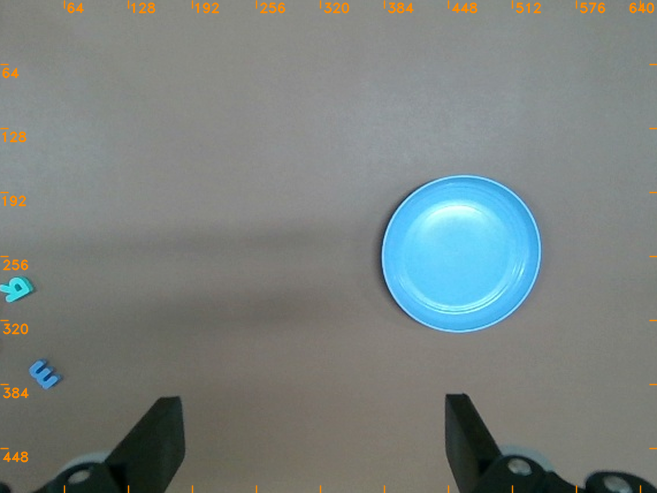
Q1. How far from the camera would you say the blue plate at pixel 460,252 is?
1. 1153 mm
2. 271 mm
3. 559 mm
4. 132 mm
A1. 3.

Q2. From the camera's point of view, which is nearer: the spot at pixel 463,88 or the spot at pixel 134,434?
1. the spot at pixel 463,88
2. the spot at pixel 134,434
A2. 2.

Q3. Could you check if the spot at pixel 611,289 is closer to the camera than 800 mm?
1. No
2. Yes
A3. 2.

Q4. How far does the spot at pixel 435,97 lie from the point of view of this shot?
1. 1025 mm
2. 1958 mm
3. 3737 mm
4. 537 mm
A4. 4.

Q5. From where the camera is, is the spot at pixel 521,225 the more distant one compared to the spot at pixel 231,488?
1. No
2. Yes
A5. 1.

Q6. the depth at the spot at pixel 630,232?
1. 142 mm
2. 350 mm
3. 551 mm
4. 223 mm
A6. 3.

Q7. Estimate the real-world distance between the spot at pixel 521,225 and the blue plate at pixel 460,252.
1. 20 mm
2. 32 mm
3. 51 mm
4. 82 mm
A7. 4.

